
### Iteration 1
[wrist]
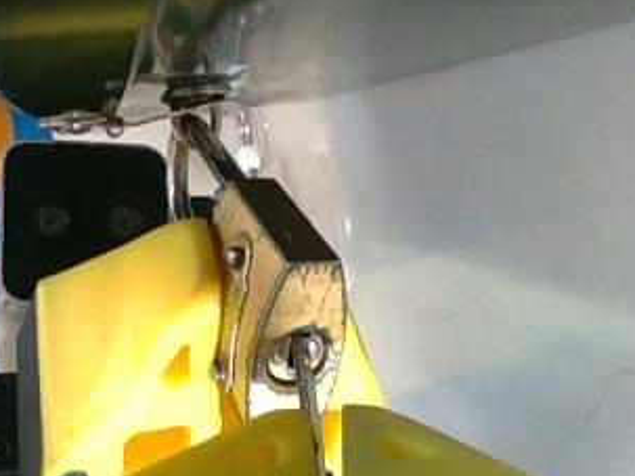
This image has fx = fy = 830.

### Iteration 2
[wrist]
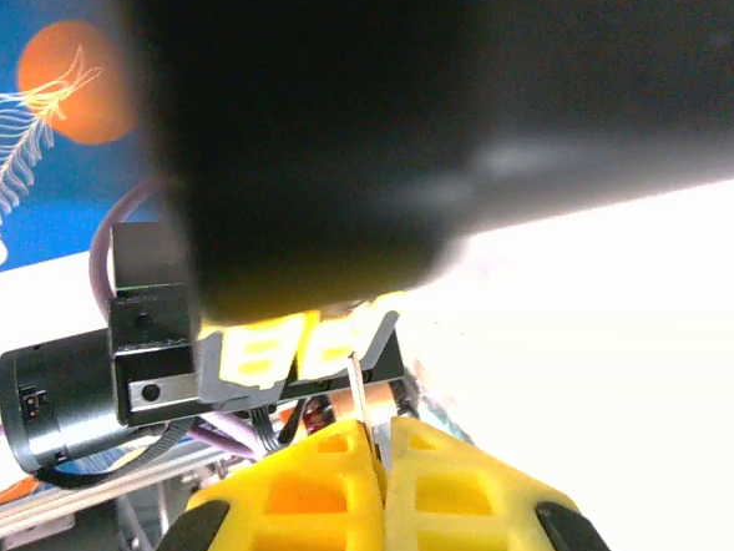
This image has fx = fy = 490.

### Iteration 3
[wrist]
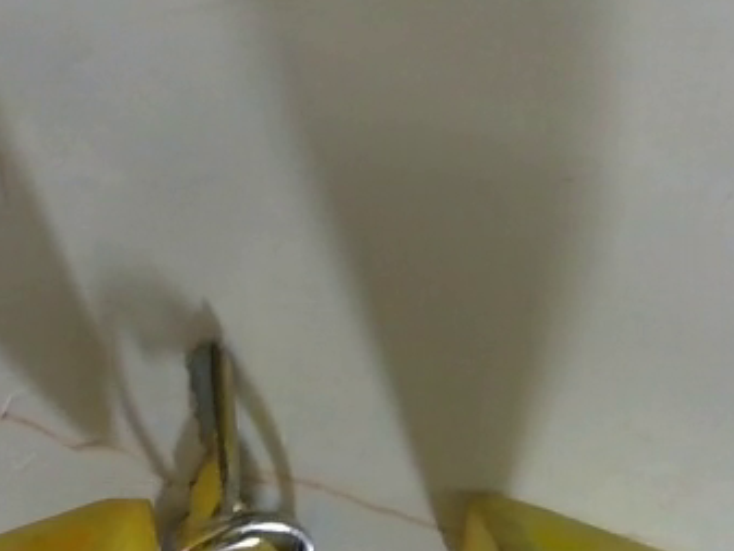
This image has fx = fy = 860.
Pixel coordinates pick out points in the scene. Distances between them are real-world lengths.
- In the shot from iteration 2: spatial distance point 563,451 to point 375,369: 0.077 metres
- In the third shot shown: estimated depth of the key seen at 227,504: 0.092 metres
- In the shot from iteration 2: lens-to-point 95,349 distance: 0.225 metres
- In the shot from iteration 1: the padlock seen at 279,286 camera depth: 0.107 metres
